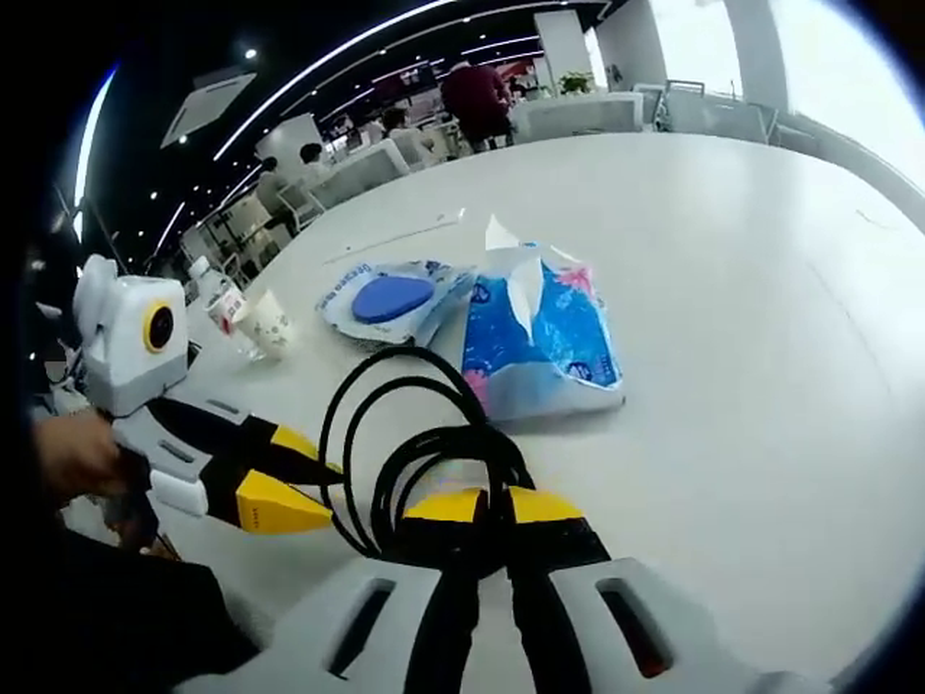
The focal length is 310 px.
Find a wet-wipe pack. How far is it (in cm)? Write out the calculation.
Pixel: (538, 354)
Edge pixels: (525, 243), (547, 414)
Span in pixels = √((547 − 525)² + (414 − 243)²) = 172 px
Real span ≈ 10.6 cm
Depth = focal length × real span / span in pixels = 310 × 10.6 / 172 = 19.1 cm
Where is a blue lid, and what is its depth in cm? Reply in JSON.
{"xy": [386, 297], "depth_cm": 32.5}
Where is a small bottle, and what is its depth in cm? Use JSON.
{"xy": [229, 304], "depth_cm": 30.4}
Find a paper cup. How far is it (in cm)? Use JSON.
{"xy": [262, 318], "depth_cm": 30.1}
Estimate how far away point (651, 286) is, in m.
0.245
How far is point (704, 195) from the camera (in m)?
0.337
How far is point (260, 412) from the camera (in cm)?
29.1
